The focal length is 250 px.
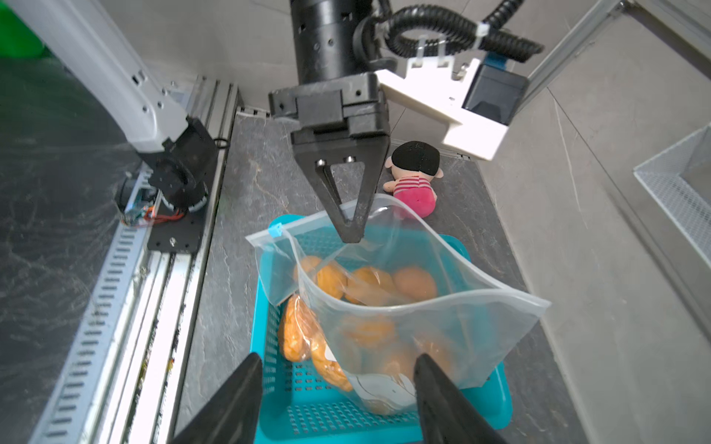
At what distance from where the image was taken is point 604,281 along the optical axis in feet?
1.601

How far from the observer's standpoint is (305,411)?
1.072ft

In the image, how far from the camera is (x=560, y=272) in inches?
21.95

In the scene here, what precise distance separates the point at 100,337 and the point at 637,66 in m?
0.991

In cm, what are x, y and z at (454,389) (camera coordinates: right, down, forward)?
(3.3, 4.6, 7.3)

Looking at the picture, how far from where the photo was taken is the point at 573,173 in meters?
0.557

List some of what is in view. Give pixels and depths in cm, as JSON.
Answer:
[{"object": "pink plush doll", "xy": [415, 181], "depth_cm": 55.7}]

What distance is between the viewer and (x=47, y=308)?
32.1 centimetres

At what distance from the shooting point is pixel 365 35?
15.2 centimetres

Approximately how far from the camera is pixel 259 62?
0.570 metres

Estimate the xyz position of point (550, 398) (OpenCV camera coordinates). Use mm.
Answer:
(403, 318, 482)

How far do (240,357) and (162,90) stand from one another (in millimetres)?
349

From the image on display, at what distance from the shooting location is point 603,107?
1.709ft

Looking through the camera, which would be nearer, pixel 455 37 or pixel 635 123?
pixel 455 37

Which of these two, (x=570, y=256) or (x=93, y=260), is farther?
(x=570, y=256)

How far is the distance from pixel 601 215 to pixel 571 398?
349 mm

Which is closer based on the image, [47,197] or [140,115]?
[140,115]

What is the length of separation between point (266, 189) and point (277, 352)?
28.4 cm
